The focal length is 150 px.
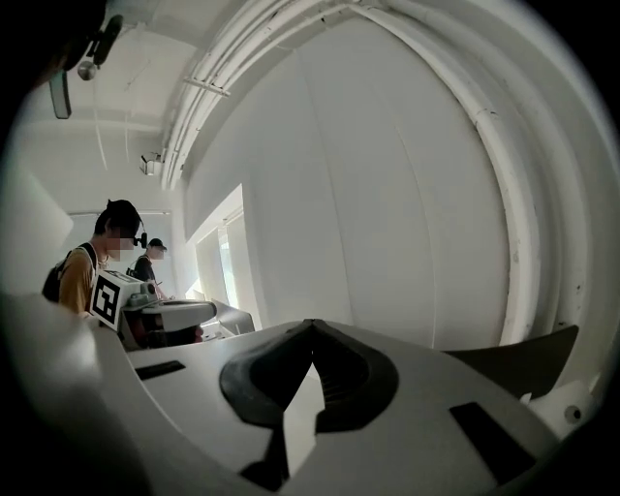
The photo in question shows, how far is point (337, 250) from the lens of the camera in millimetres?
494

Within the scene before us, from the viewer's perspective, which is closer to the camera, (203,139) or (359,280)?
(359,280)

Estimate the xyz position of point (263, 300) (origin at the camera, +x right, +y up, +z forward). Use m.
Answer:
(-0.257, -0.288, 0.731)

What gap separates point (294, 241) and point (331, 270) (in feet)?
0.636

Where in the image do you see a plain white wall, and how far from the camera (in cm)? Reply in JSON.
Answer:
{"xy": [387, 193], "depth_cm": 39.2}

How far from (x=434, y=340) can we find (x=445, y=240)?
30.3 cm

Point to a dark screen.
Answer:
[523, 360]

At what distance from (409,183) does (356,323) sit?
47.6 cm

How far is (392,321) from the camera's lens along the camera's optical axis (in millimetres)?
399

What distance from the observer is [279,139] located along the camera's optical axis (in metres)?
0.611

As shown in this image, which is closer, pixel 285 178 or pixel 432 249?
pixel 432 249

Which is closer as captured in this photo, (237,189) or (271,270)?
(271,270)

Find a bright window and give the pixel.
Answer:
[228, 261]

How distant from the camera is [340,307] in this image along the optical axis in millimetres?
498

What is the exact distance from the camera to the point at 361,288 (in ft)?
1.490

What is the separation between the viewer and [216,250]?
125.9cm

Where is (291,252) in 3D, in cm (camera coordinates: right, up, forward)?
(-8.9, -2.3, 60.7)

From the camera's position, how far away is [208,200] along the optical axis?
3.575ft

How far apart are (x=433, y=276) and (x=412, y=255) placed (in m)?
0.086

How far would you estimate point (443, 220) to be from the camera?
31.4 cm
